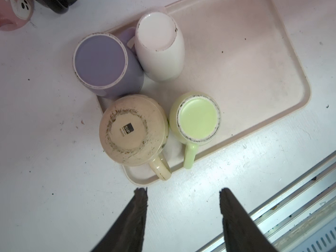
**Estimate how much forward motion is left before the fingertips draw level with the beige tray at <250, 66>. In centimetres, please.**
approximately 25.3 cm

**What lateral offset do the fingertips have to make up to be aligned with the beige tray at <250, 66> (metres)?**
0.136 m right

